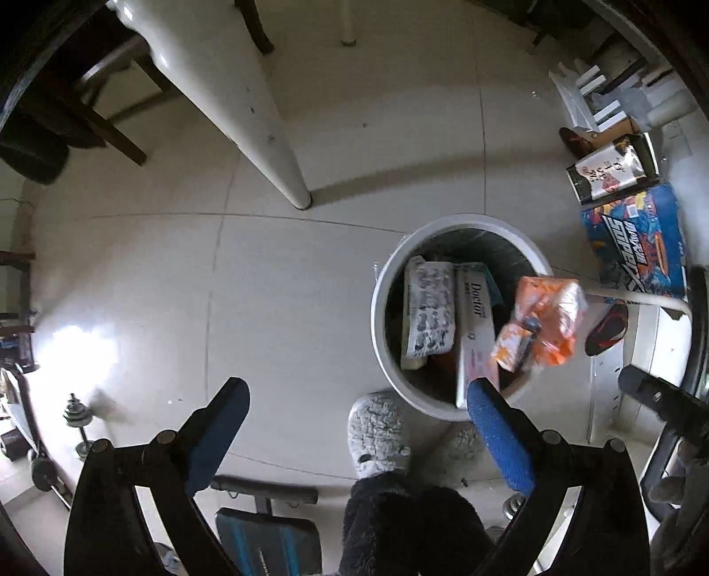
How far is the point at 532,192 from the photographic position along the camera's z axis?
1.883 ft

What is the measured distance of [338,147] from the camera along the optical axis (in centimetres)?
57.9

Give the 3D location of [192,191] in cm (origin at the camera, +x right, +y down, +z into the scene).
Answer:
(-43.9, -29.4, 58.5)

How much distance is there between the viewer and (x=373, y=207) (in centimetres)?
57.9

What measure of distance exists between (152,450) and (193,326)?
0.625 meters

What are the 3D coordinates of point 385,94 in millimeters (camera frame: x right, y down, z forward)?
(75, -558, 576)

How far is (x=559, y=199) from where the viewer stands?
57.4cm

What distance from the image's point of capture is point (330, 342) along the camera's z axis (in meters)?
0.584

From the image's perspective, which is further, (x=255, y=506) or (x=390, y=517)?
(x=255, y=506)

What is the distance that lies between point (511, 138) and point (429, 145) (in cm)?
26.6

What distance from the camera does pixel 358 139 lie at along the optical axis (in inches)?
22.77

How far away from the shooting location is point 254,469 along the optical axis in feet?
1.945

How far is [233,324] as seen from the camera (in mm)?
587

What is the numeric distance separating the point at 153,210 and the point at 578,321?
3.167ft

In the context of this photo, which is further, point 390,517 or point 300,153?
point 300,153

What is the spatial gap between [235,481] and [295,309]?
52.9 centimetres

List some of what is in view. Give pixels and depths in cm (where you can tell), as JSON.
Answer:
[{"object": "dark snack bag", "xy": [613, 171]}, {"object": "bench", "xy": [270, 532]}, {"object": "round white trash bin", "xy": [382, 336], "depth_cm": 30.6}, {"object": "patterned grey-white pack", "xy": [429, 310], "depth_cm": 31.8}, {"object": "blue toy box", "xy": [638, 240]}, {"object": "white table leg", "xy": [283, 177], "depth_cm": 38.8}]
